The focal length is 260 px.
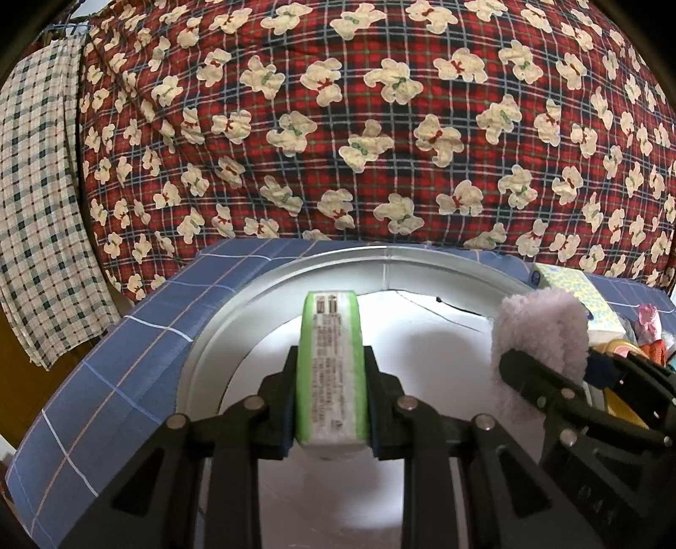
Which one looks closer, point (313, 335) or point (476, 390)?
point (313, 335)

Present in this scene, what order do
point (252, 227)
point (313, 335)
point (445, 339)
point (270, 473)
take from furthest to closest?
point (252, 227)
point (445, 339)
point (270, 473)
point (313, 335)

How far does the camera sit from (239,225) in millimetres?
474

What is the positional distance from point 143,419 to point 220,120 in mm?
417

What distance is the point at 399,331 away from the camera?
0.231 meters

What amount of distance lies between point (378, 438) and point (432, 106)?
36.8 centimetres

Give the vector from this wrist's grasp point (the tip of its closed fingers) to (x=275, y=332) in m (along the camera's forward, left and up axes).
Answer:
(0.105, 0.051, -0.006)

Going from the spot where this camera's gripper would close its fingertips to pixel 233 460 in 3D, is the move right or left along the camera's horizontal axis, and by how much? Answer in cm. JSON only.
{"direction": "left", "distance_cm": 2.5}

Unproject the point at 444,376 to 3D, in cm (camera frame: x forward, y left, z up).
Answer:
(18.1, -9.0, -6.9)

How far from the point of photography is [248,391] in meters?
0.179

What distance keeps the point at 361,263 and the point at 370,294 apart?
0.037 m

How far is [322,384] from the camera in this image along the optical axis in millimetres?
85

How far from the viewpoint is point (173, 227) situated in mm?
500

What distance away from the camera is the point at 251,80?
0.282 metres

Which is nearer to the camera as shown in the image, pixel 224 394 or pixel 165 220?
pixel 224 394

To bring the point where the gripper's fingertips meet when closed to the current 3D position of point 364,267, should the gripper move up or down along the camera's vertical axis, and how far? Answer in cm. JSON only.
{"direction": "up", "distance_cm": 5.6}

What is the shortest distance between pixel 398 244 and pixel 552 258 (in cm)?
31.0

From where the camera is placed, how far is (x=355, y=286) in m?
0.269

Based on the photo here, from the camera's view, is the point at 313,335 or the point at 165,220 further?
the point at 165,220

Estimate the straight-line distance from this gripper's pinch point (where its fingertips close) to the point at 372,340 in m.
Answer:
0.102

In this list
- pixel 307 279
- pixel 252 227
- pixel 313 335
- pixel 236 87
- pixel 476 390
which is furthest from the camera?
pixel 252 227

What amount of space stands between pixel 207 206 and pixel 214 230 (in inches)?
2.18

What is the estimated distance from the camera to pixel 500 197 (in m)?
0.314

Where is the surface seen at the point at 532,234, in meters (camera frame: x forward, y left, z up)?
(0.335, -0.346, 0.094)

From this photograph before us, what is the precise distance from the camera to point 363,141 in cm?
31.7

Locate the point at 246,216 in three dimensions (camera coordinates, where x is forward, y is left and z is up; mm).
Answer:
(459, 160, 138)
